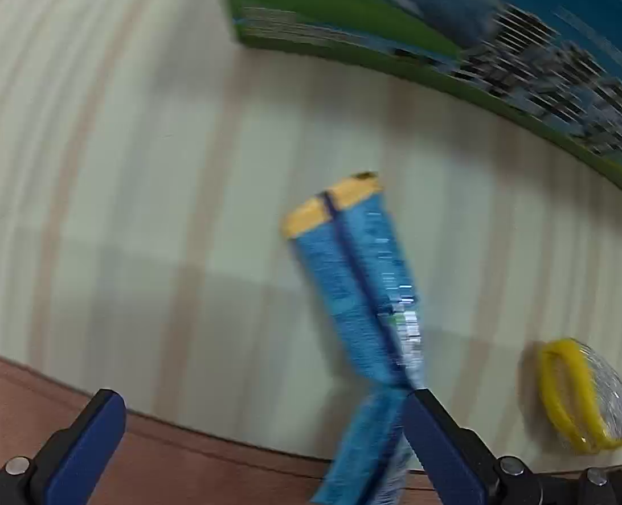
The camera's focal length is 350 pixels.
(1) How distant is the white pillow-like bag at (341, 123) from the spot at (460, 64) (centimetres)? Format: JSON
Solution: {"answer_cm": null}
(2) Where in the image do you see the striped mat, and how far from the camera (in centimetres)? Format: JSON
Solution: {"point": [89, 160], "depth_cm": 13.7}
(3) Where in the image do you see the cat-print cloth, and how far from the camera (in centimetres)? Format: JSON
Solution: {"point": null, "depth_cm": null}
